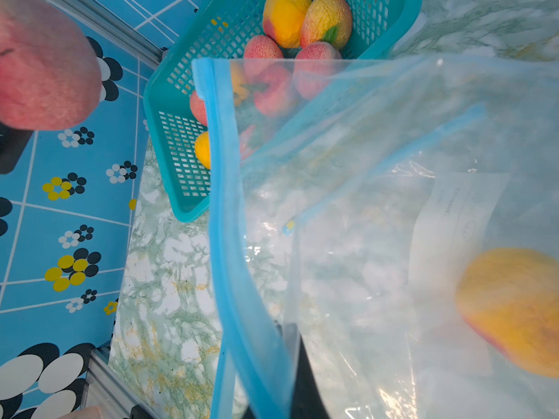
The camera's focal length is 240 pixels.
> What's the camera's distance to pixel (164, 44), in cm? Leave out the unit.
58.0
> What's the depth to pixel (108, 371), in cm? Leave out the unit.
52.9
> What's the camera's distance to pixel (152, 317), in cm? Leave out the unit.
47.5
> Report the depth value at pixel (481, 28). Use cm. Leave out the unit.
26.1
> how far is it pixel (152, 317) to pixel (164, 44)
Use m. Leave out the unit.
0.604
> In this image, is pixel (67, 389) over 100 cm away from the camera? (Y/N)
N
